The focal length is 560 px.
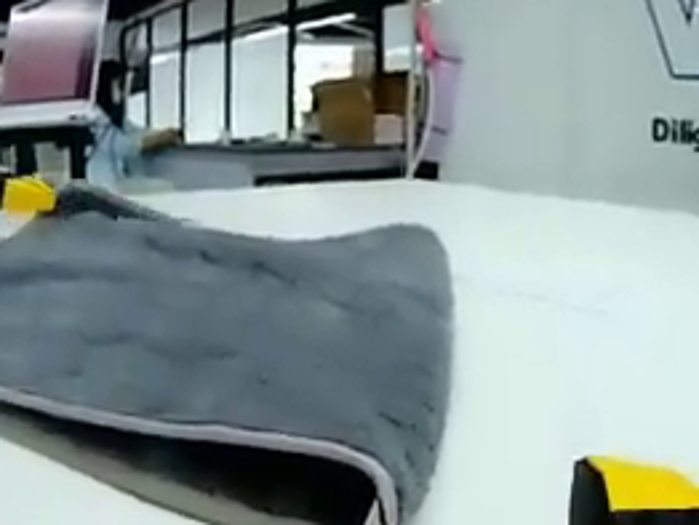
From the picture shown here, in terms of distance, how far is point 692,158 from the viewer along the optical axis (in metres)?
2.145

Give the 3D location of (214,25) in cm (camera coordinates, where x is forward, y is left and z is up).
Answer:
(506.8, 127.4, 231.9)

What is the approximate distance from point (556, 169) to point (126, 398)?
2616 mm

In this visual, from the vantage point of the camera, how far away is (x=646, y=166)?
90.52 inches

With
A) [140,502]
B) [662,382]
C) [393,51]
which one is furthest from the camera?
[393,51]

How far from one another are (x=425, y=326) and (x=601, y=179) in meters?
2.497

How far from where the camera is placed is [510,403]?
0.221 m

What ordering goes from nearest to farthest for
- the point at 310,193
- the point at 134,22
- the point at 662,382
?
the point at 662,382
the point at 310,193
the point at 134,22

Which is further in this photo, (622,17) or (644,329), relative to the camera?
(622,17)

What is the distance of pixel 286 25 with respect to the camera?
14.683 ft

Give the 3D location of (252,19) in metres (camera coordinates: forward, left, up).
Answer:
(4.736, 0.840, 2.196)

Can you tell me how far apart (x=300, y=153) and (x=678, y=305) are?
229.2 centimetres

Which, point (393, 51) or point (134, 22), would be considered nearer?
point (393, 51)

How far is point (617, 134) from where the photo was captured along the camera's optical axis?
7.743 feet

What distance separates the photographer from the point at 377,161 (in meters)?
2.878

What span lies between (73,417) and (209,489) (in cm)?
5.3

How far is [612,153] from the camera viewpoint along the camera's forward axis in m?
2.392

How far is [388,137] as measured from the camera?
10.765ft

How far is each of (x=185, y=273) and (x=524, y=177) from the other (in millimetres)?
2518

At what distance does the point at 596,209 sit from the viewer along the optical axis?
2.772ft

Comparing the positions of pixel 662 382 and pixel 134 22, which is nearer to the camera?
pixel 662 382

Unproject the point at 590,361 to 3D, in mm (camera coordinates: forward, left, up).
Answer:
(262, -121, -51)

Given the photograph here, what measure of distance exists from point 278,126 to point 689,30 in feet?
11.348
